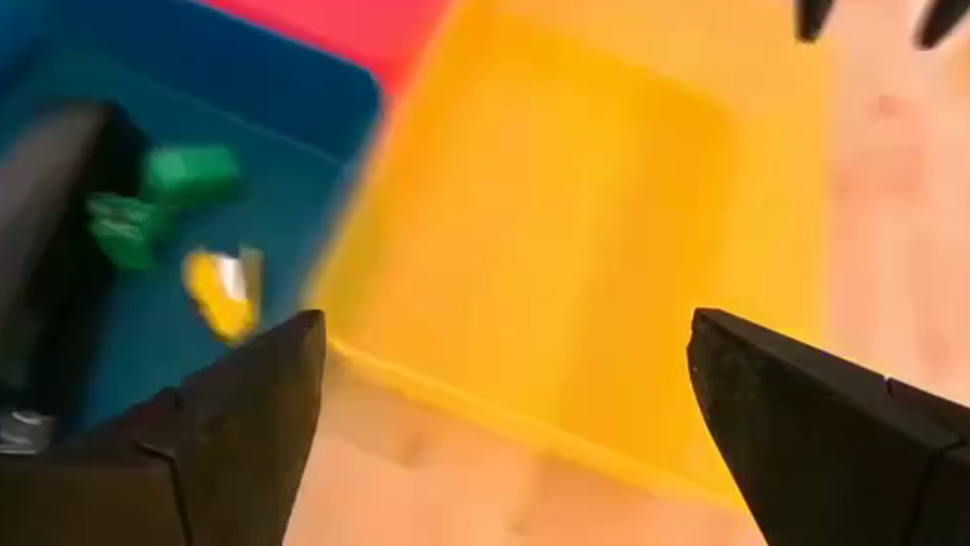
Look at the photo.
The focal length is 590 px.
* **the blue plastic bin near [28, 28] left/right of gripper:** left
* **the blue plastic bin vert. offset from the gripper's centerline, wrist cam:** up by 0.05m
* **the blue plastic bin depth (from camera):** 0.27m
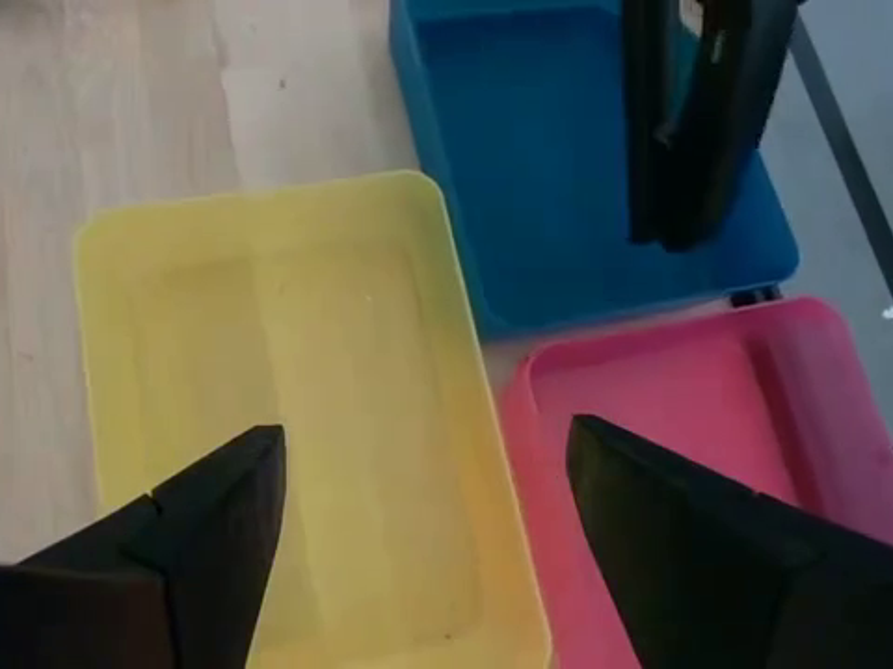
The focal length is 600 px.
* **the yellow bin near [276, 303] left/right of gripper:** left
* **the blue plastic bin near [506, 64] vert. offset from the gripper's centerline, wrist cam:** up by 0.09m
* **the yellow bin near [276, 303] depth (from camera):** 0.36m
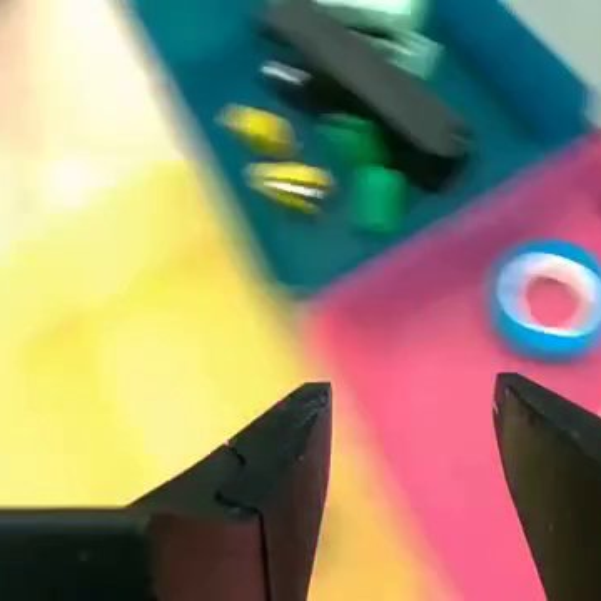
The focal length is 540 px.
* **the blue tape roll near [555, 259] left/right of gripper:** right
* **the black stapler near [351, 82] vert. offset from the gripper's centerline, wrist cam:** up by 0.07m
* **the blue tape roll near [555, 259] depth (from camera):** 0.28m
